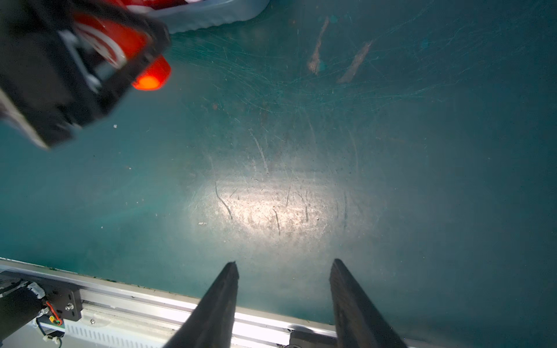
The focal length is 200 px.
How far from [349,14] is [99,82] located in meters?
0.238

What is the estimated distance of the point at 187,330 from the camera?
0.196 ft

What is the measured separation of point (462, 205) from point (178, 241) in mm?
391

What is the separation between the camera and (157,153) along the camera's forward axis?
291 millimetres

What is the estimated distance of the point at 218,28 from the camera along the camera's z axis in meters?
0.244

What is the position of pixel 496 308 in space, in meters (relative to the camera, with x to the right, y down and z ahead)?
(0.272, 0.164, 0.242)

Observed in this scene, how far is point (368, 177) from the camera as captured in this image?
24.2cm

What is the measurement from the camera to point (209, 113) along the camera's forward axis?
0.265m

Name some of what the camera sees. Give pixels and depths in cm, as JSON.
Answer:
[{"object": "tub", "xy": [211, 14], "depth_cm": 19.6}, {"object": "red flashlight", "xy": [151, 77], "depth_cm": 15.6}]

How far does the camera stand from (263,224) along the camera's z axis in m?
0.280

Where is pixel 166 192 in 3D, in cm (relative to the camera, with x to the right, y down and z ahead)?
(-17.0, 3.6, 30.1)

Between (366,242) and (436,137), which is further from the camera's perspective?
(366,242)

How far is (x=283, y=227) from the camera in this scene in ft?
0.902

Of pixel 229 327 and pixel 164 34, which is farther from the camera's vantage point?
pixel 164 34

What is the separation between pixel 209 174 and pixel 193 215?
6.9 cm

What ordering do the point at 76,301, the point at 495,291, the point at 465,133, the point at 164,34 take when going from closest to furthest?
the point at 164,34, the point at 465,133, the point at 495,291, the point at 76,301

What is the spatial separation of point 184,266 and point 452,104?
421 mm

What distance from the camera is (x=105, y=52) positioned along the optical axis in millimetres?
115
